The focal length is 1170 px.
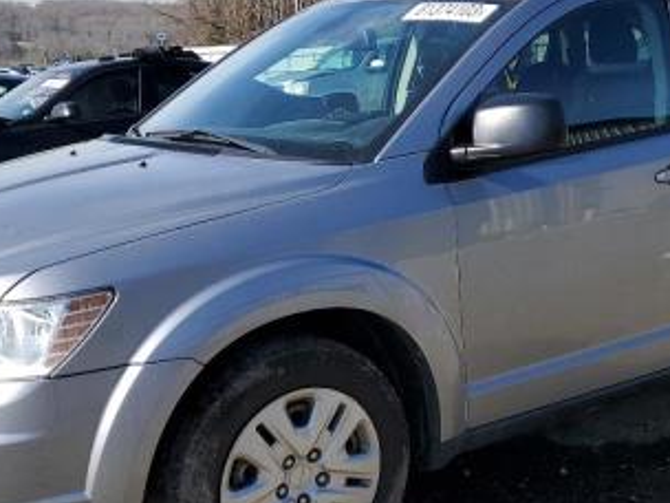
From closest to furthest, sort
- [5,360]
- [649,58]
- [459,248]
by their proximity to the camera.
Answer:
1. [5,360]
2. [459,248]
3. [649,58]

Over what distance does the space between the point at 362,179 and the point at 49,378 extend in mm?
1066

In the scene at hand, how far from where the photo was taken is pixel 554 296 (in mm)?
3702

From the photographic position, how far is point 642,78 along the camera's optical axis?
4063mm

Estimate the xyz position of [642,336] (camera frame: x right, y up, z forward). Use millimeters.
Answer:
(1069, -294, 3996)

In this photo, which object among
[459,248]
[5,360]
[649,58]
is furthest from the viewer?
[649,58]

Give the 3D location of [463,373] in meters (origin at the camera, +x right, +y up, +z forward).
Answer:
(0.40, -0.38, 3.55)

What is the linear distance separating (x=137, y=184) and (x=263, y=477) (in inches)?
37.9

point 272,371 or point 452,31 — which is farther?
point 452,31

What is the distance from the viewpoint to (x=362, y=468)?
3329mm

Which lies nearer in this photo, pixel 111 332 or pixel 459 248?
pixel 111 332

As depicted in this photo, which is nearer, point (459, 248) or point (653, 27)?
point (459, 248)

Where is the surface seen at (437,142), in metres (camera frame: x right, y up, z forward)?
(0.31, 0.33, 3.51)

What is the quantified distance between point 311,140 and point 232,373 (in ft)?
3.07

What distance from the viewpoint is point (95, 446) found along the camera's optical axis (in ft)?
9.60

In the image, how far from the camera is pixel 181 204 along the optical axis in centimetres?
327

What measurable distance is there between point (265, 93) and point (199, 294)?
4.31 ft

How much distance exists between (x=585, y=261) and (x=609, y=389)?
0.50 metres

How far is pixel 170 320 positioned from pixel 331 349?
501mm

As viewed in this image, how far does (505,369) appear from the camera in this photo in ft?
12.0

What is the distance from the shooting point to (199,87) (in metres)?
4.57

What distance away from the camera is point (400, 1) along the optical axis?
14.0ft

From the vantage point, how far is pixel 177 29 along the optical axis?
224 ft
